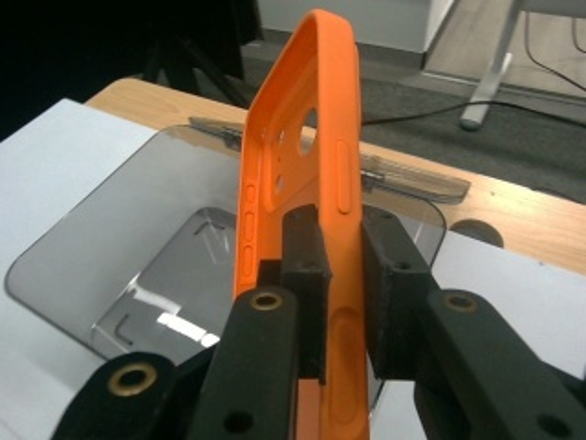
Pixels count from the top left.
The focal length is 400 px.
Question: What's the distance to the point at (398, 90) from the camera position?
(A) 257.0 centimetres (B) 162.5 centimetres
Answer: B

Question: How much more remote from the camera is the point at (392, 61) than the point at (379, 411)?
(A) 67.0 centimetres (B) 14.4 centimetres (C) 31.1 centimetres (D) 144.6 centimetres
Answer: D

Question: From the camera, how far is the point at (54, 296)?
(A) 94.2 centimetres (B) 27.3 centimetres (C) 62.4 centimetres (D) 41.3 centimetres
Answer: B

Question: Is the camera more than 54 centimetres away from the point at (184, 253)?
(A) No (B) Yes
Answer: A

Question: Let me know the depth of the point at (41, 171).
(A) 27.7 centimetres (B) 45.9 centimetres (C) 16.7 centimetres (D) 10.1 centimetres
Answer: B

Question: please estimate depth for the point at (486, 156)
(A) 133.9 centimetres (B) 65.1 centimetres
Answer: A

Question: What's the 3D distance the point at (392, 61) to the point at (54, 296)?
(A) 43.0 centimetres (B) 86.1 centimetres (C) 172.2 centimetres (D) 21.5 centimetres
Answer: C

